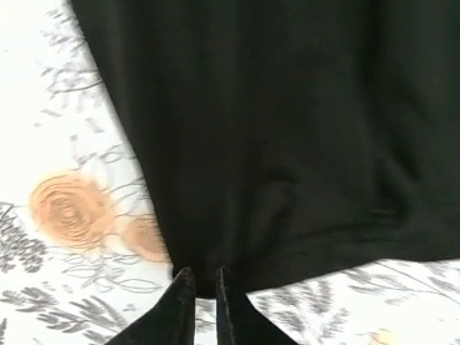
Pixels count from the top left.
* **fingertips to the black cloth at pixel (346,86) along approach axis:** 2.8 inches
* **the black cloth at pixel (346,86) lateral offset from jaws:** Right 2.0 inches
